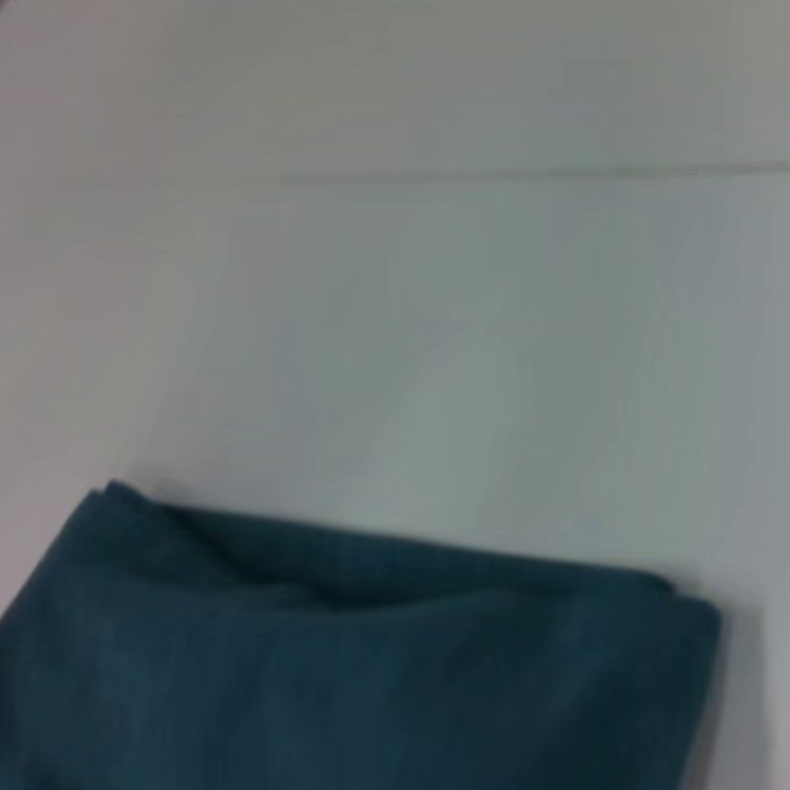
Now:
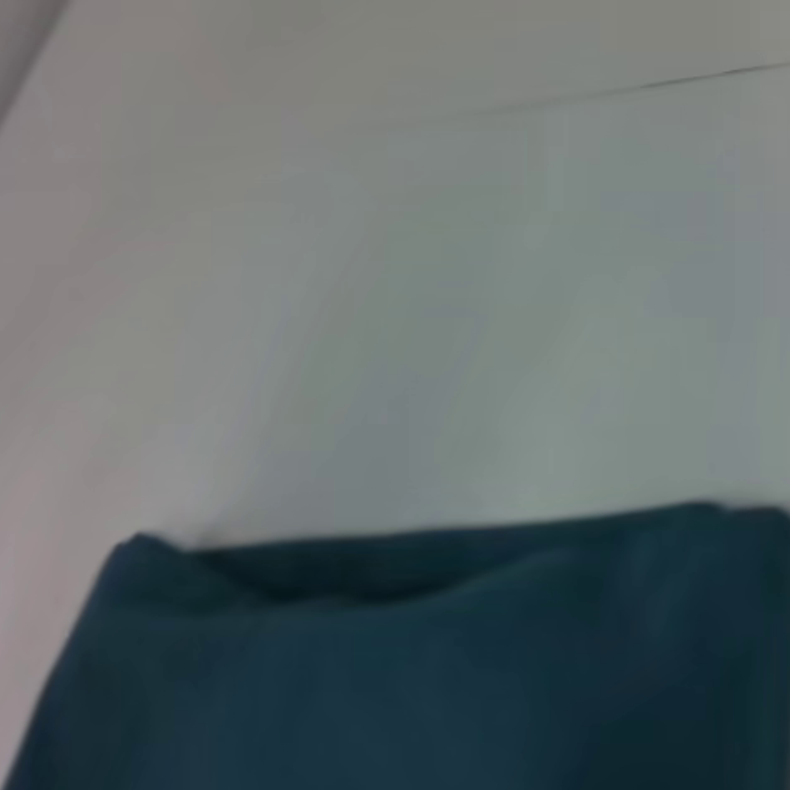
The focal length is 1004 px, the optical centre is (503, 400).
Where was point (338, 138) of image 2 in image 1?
[257, 187]
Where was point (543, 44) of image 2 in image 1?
[454, 123]
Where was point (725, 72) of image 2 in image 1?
[613, 174]
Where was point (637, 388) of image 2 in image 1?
[517, 458]
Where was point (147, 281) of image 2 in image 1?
[60, 307]
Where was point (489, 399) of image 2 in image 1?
[385, 457]
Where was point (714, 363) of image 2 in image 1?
[584, 442]
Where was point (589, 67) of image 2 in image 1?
[495, 152]
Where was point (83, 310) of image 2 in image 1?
out of view
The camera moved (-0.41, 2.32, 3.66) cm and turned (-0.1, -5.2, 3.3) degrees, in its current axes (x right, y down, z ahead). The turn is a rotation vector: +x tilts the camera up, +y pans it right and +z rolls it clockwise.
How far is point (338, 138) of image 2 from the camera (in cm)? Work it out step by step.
In image 1: (257, 187)
Lens distortion: small
Without the rotation = (257, 187) rotated by (0.1, 5.2, -3.3) degrees = (340, 201)
Disparity in y = 201 − 138 = 63 px
Pixels from centre = 201 − 400 = -199 px
Depth = (focal length × move down − pixels from centre × move ahead) / disparity = (1004 × 2.32 − (-199) × 3.66) / 63 = (2329.28 − (-728.34)) / 63 = 3057.62 / 63 = 48.5 cm
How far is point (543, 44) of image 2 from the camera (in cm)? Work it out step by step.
In image 1: (454, 123)
Lens distortion: small
Without the rotation = (454, 123) rotated by (0.1, 5.2, -3.3) degrees = (529, 122)
Disparity in y = 122 − 44 = 78 px
Pixels from centre = 122 − 400 = -278 px
Depth = (focal length × move down − pixels from centre × move ahead) / disparity = (1004 × 2.32 − (-278) × 3.66) / 78 = (2329.28 − (-1017.48)) / 78 = 3346.76 / 78 = 42.9 cm
